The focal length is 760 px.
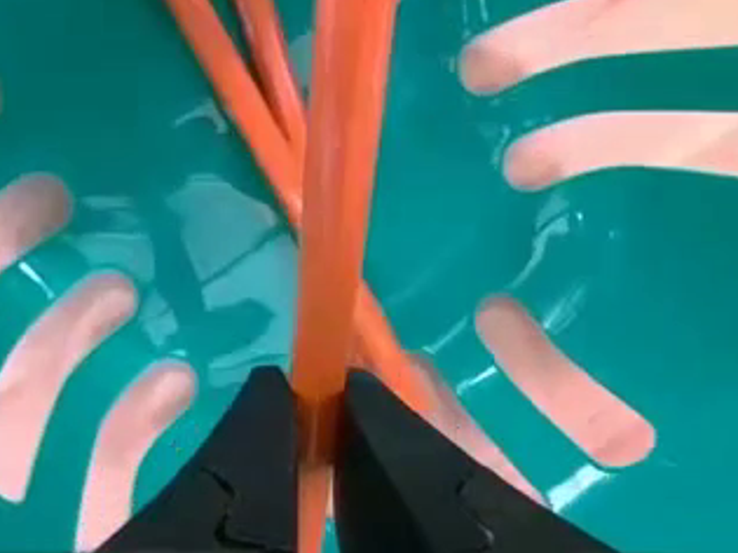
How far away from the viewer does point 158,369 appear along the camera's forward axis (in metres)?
0.172

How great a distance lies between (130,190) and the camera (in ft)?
0.529

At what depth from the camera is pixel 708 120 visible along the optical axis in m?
0.183

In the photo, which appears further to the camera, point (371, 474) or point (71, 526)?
point (71, 526)

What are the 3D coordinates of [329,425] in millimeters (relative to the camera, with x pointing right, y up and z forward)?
(-5, -18, 92)

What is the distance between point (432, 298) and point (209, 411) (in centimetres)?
6.1

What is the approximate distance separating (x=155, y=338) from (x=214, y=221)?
3.1 centimetres

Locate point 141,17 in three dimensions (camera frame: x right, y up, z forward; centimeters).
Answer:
(-4.7, 5.4, 15.2)

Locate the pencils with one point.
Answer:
[338, 106]

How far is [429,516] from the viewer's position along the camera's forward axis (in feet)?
0.216

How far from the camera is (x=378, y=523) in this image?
73 millimetres

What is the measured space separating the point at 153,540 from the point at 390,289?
0.130 m

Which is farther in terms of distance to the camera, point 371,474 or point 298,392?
point 298,392

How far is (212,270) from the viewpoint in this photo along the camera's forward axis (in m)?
0.171

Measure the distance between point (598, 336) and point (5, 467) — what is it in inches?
5.71

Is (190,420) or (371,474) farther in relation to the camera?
(190,420)

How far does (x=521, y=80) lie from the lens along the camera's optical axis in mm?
181

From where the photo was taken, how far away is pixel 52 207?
15.7 cm
